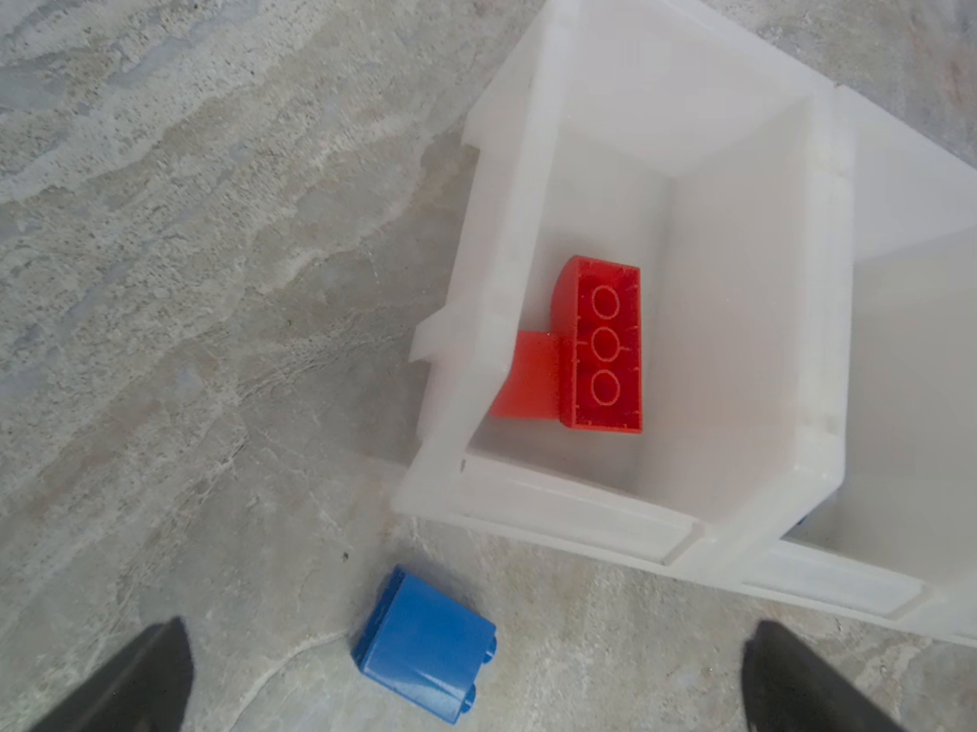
- estimated width of the loose blue brick at column 425, row 648 (mm): 40
